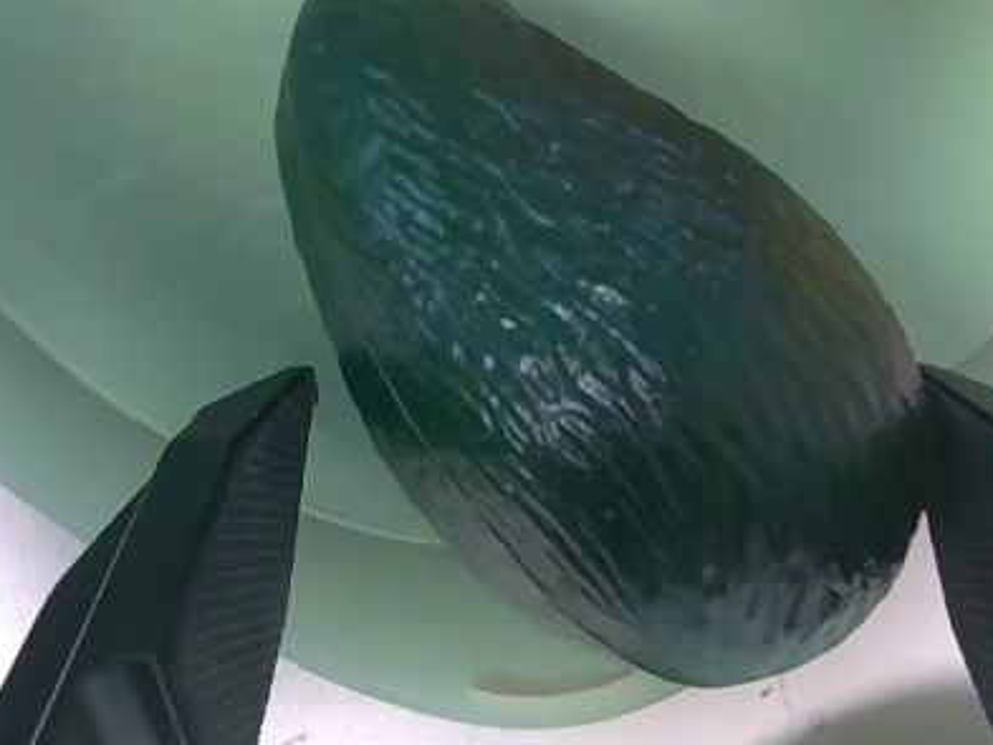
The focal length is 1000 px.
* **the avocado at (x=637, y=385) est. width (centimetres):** 5.5
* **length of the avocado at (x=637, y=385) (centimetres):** 8.3
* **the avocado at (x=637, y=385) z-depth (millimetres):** 96
